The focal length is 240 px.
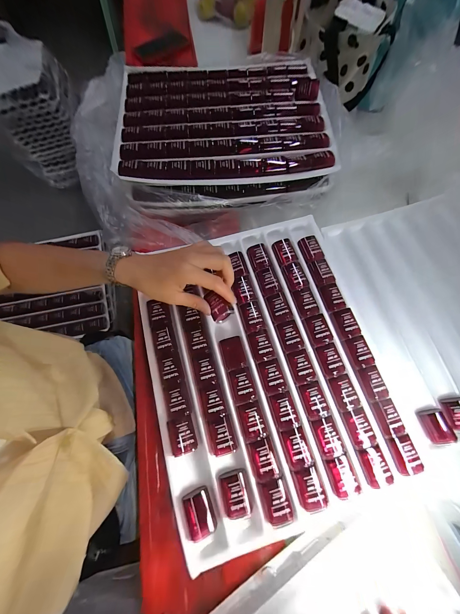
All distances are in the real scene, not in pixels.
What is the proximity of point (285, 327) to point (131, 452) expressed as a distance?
0.321 m

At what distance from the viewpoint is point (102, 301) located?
0.660 m

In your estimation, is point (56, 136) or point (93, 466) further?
point (56, 136)

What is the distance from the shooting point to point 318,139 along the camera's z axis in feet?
1.388

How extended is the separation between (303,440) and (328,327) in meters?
0.149

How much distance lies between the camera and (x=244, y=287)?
13.84 inches

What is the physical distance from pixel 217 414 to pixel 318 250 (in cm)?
28.3

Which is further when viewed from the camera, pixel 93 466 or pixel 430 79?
pixel 430 79

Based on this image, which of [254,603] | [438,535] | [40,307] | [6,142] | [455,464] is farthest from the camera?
[6,142]

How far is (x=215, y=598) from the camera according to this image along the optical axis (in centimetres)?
29.5

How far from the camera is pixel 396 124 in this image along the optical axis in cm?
49.2

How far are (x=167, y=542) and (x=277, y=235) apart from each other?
48.2 cm

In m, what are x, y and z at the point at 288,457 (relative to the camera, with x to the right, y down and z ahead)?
(0.069, 0.179, 0.281)

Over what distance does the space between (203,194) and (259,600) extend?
0.586 metres

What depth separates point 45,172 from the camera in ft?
4.354

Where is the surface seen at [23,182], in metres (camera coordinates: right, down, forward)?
(-1.097, -0.658, 1.256)

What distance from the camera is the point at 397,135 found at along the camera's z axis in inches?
19.75

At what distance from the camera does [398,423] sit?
293 millimetres

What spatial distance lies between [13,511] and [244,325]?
0.280 meters

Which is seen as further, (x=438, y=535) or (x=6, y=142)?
(x=6, y=142)

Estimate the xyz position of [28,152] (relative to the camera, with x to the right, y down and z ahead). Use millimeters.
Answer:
(-1091, -836, 1280)

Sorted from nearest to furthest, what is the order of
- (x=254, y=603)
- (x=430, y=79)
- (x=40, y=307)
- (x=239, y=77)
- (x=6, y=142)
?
1. (x=254, y=603)
2. (x=430, y=79)
3. (x=239, y=77)
4. (x=40, y=307)
5. (x=6, y=142)

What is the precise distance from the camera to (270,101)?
0.456 meters
